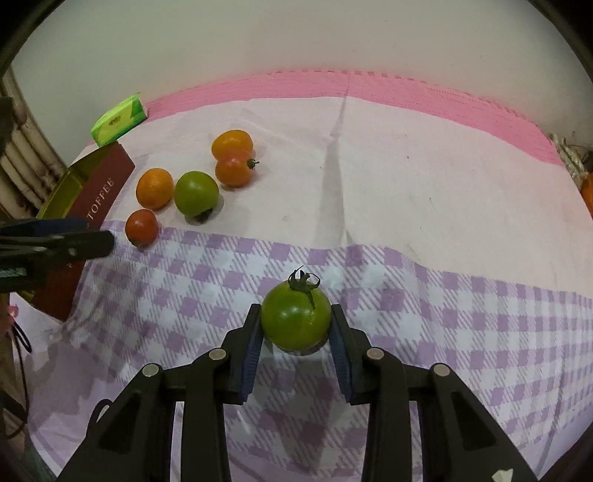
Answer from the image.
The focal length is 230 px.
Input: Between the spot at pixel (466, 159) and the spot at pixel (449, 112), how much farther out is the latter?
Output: 5.5 centimeters
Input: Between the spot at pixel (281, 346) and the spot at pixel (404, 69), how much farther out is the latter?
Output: 18.7 centimeters
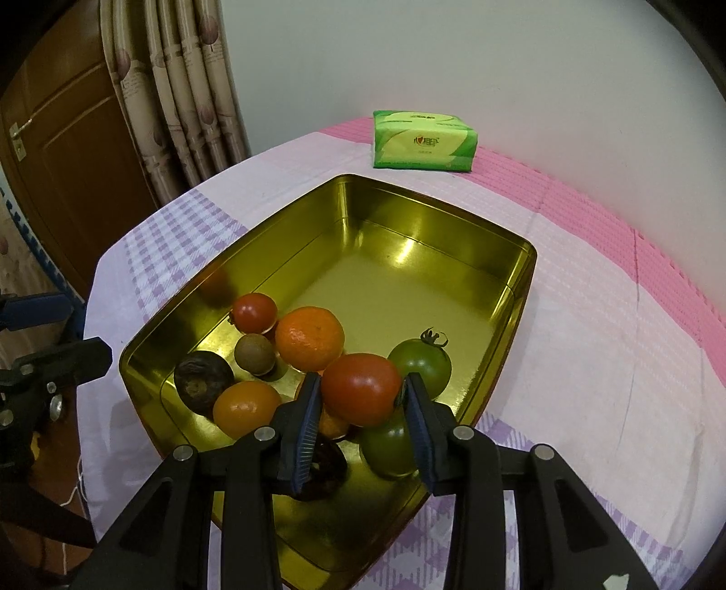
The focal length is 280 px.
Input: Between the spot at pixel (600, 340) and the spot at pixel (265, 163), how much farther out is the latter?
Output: 20.3 centimeters
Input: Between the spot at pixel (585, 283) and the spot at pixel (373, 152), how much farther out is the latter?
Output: 13.0 centimeters
